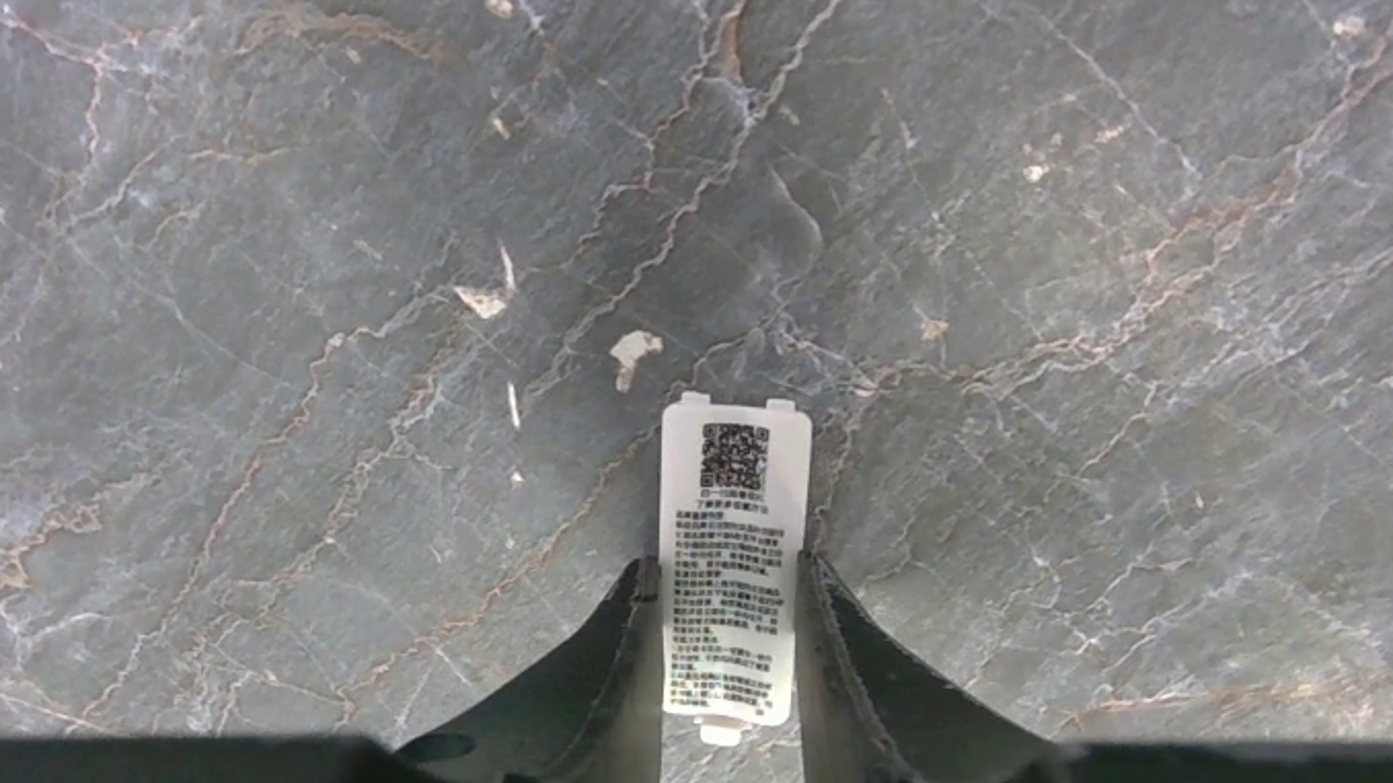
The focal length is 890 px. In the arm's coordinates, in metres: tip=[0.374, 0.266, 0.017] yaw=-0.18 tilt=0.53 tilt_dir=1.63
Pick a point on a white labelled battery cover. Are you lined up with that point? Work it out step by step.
White labelled battery cover: at (736, 451)
Where the gripper would land: (733, 575)
Gap right in the picture ≈ 0.001 m
Gap up in the picture ≈ 0.022 m
Picture right, in the arm's axes = (cos(yaw), sin(yaw)) = (cos(-0.18), sin(-0.18)) = (0.984, -0.179)
Picture up, in the arm's axes = (-sin(yaw), cos(yaw)) = (0.179, 0.984)
Move = gap right * picture right + gap up * picture up = 0.001 * (0.984, -0.179) + 0.022 * (0.179, 0.984) = (0.005, 0.021) m
Goal = tip + move = (0.374, 0.266) + (0.005, 0.021) = (0.379, 0.287) m
Length of the move = sqrt(0.005^2 + 0.021^2) = 0.022 m
Lined up (within 0.02 m)? 0.022 >= 0.02, so no
